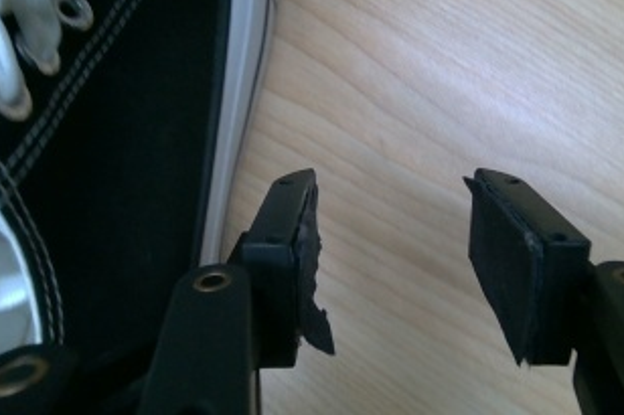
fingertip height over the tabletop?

About 4 cm.

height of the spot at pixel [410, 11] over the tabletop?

About 0 cm.

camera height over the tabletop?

About 15 cm.

